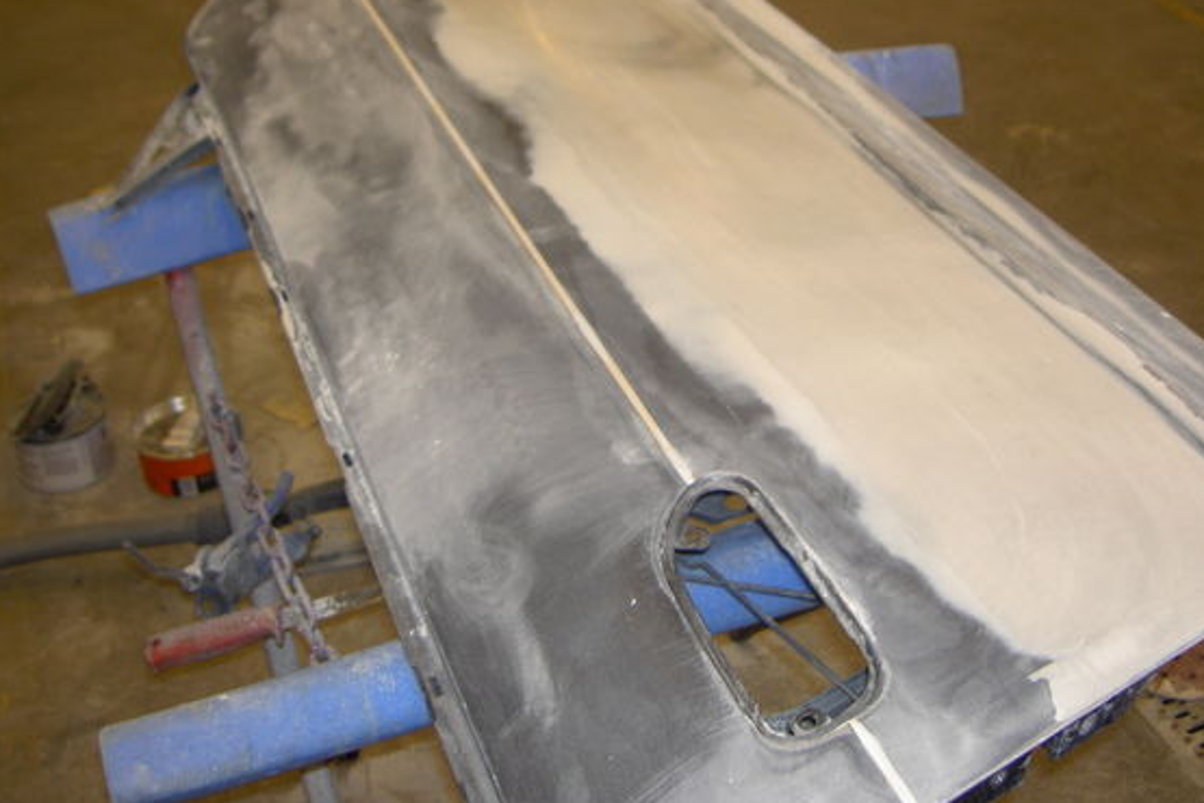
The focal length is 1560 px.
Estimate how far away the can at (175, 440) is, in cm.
241.0
